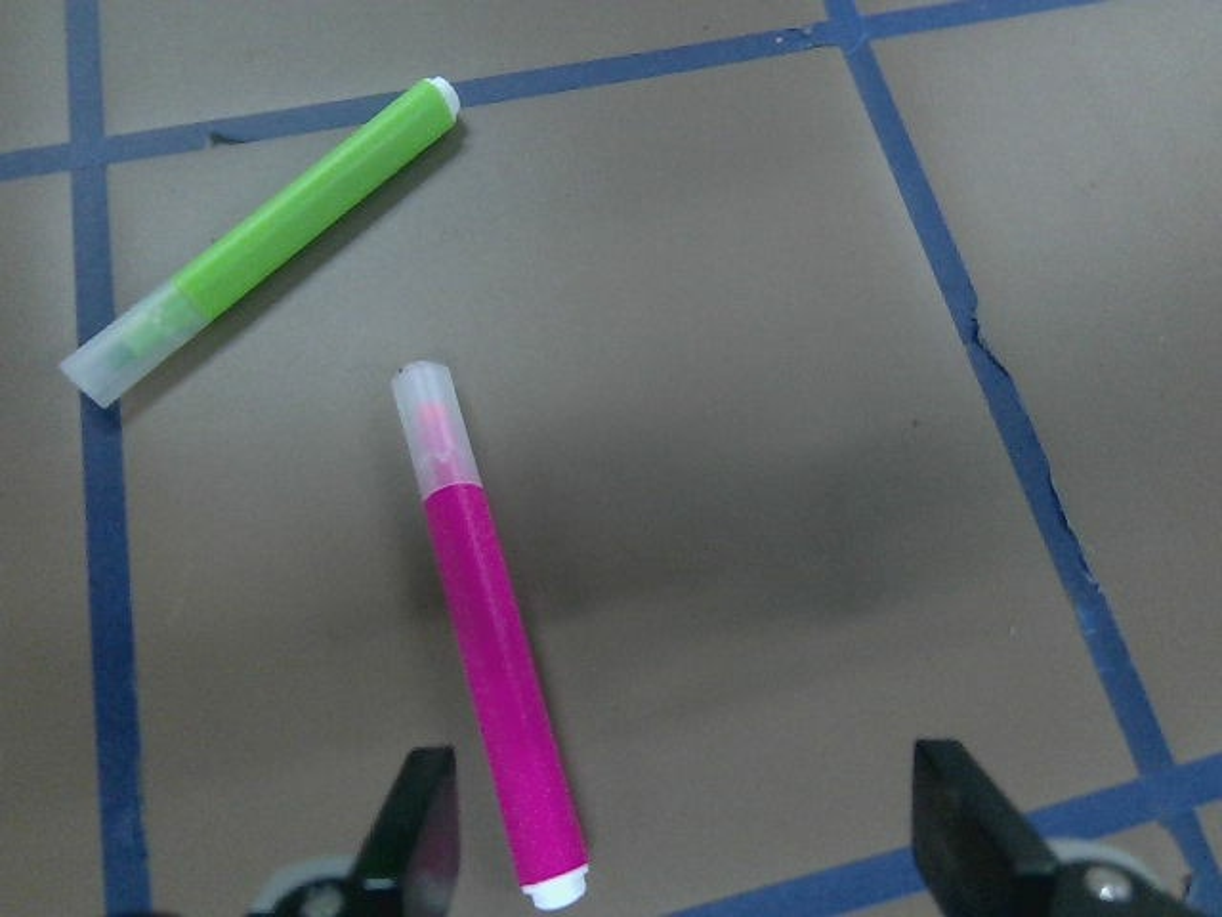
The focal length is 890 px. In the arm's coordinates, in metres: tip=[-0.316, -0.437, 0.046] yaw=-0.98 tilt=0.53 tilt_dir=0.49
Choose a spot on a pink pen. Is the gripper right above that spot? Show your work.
Pink pen: at (510, 711)
Spot straight below the gripper: (654, 795)
Gap right in the picture ≈ -0.033 m
Gap up in the picture ≈ 0.017 m
Picture right, in the arm's axes = (cos(yaw), sin(yaw)) = (cos(-0.98), sin(-0.98)) = (0.557, -0.830)
Picture up, in the arm's axes = (-sin(yaw), cos(yaw)) = (0.830, 0.557)
Move = gap right × picture right + gap up × picture up = -0.033 × (0.557, -0.830) + 0.017 × (0.830, 0.557) = (-0.004, 0.037) m
Target = tip + move = (-0.316, -0.437) + (-0.004, 0.037) = (-0.320, -0.400) m
Length of the move = √((-0.004)² + 0.037²) = 0.037 m
Lined up (within 0.02 m)? 0.037 ≥ 0.02, so no
